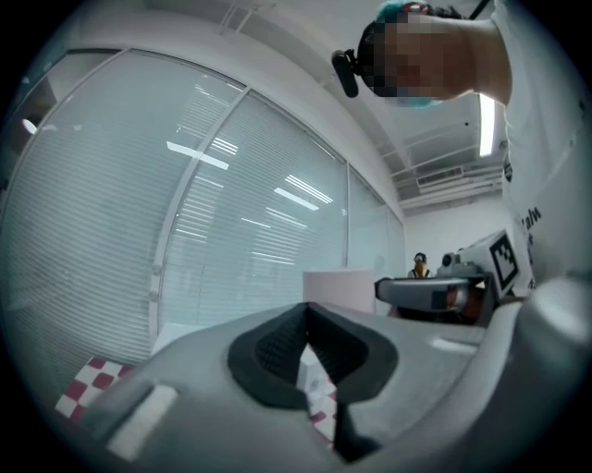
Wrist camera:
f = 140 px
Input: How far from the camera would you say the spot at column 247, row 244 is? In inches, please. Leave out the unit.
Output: 25.7
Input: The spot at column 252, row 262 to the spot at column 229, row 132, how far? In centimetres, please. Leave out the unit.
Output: 74.5
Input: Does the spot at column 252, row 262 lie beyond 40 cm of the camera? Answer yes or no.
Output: yes
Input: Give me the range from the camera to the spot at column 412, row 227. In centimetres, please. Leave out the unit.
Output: 278.3
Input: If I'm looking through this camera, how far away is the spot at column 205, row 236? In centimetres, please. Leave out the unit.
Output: 53.5
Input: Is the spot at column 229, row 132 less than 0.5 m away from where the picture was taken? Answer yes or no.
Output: no
